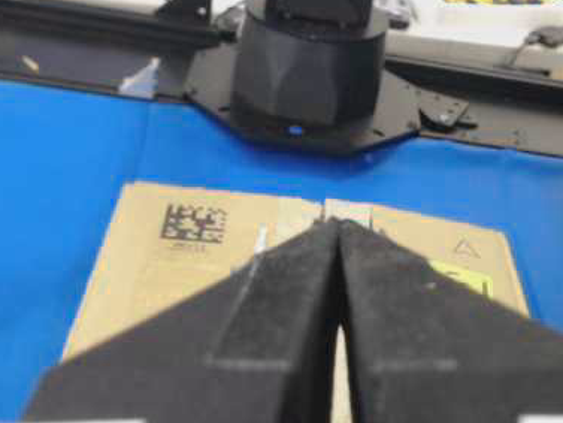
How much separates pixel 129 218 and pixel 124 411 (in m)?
0.411

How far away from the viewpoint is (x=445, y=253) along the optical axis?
0.490 meters

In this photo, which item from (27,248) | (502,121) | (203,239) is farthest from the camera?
(502,121)

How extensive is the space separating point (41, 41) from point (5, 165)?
23.2 centimetres

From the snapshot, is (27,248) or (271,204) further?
(27,248)

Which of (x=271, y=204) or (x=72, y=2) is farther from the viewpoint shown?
(x=72, y=2)

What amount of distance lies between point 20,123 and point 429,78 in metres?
0.399

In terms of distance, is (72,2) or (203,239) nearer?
(203,239)

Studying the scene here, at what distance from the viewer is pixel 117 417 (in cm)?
7.1

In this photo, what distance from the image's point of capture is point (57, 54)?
879 mm

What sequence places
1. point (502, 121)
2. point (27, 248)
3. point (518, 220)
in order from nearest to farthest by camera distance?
point (27, 248)
point (518, 220)
point (502, 121)

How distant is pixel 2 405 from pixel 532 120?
57.3 centimetres

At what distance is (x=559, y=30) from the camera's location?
123.2 cm

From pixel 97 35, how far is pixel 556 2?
649 millimetres

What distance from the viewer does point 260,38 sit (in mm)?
770

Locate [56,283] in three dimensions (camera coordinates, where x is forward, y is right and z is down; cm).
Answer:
(60.0, -13.7, 4.4)

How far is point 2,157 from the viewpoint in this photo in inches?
28.03

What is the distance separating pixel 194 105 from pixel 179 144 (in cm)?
5.8

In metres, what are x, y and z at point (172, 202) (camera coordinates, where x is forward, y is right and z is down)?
(0.495, -0.055, -0.005)

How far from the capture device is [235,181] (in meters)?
0.726

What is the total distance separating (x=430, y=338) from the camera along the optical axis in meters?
0.082

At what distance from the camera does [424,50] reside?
3.887ft

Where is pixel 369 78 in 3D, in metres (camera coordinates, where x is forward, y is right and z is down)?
(0.793, 0.072, -0.109)
